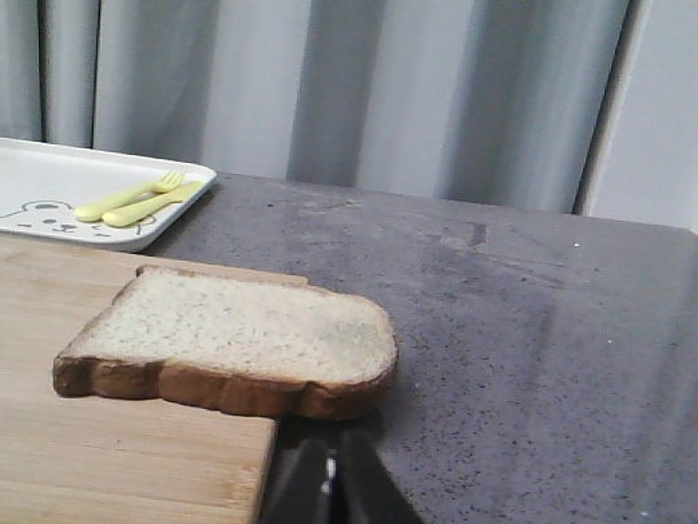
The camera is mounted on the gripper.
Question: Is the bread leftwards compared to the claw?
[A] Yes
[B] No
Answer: [A]

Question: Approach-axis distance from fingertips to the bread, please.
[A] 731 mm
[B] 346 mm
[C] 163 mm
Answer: [C]

